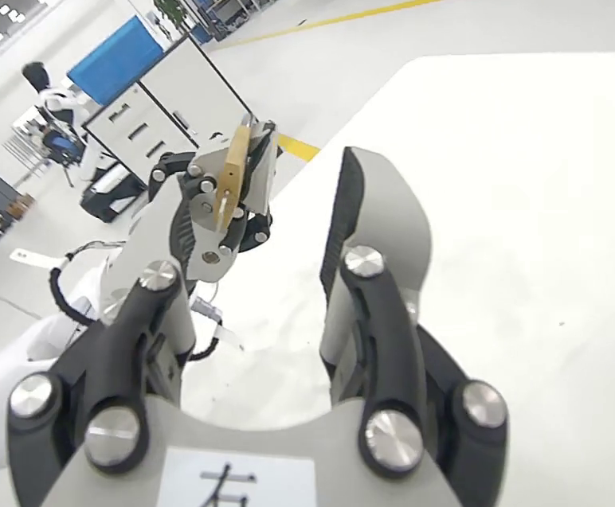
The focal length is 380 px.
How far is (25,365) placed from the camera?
0.33 m

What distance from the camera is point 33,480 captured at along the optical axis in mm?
68

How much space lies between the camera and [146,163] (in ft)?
6.93

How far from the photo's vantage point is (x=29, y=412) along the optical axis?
7.3 centimetres

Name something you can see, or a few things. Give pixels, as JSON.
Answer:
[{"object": "lock", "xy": [230, 165]}]

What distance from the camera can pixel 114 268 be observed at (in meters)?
0.10

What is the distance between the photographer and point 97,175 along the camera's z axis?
115.54 inches
